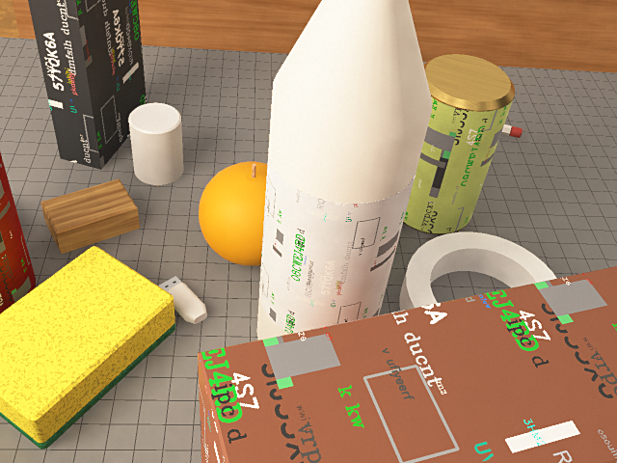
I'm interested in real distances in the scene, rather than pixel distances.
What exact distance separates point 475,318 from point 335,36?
14.0cm

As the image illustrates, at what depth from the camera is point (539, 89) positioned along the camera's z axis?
70.0cm

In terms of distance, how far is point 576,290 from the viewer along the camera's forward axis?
220 millimetres

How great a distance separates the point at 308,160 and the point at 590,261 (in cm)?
30.8

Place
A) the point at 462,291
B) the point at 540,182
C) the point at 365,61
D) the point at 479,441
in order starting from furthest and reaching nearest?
1. the point at 540,182
2. the point at 462,291
3. the point at 365,61
4. the point at 479,441

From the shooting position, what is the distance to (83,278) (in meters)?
0.43

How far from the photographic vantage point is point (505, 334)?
205 millimetres

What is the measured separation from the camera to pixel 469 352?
0.654 feet

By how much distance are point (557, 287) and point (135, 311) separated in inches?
10.64

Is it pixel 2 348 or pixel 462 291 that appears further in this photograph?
pixel 462 291

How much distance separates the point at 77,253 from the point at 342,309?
21.1cm

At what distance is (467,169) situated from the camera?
487 millimetres

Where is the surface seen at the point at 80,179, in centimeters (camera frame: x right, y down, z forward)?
(-17.8, -4.0, 54.4)

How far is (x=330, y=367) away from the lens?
19.1 centimetres

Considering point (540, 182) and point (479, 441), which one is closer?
point (479, 441)

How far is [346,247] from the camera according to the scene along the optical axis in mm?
350

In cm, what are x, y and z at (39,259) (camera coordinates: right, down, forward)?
(-18.6, 2.0, 48.3)
